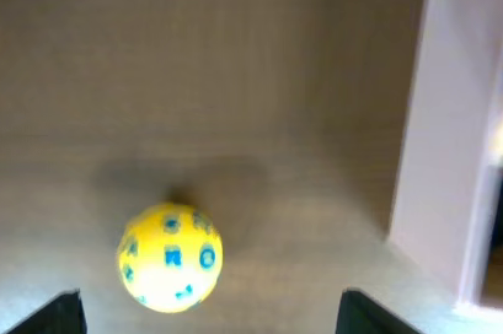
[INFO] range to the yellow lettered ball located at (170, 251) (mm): 230
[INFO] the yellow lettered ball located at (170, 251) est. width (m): 0.06
